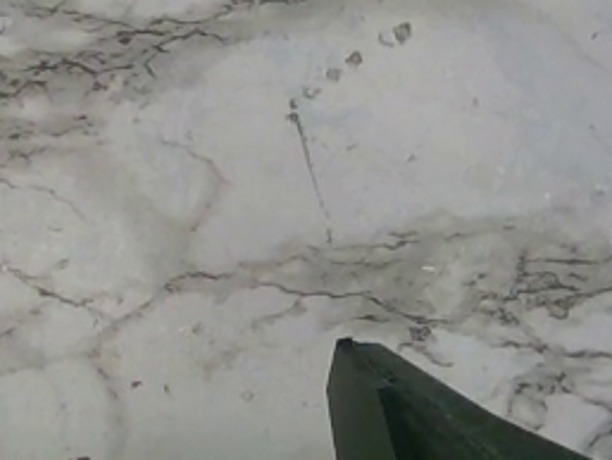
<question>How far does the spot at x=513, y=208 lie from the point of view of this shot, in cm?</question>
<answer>27.4 cm</answer>
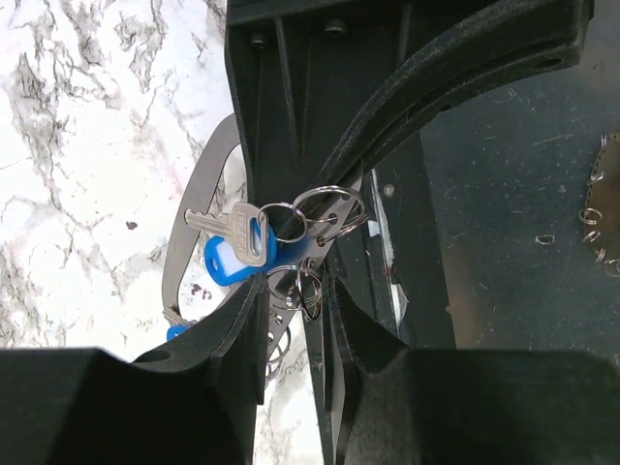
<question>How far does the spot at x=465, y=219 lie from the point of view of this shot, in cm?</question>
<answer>40.7 cm</answer>
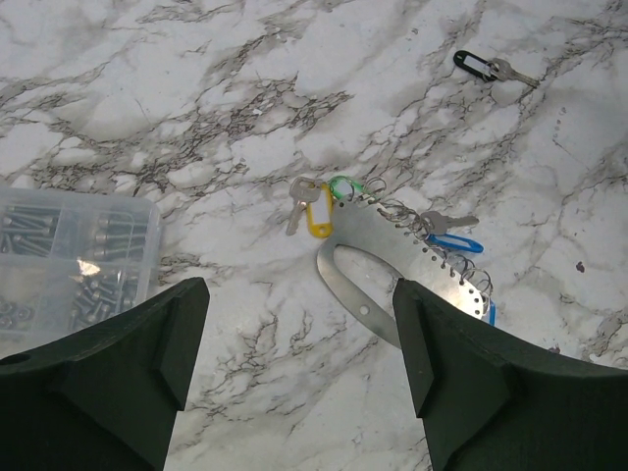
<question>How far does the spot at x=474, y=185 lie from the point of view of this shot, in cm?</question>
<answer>34.8 cm</answer>
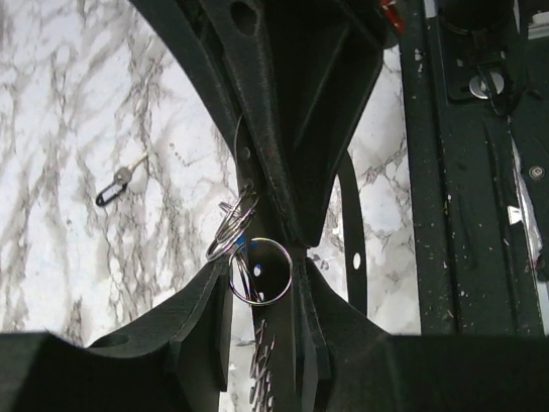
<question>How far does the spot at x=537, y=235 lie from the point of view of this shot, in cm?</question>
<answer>32.7 cm</answer>
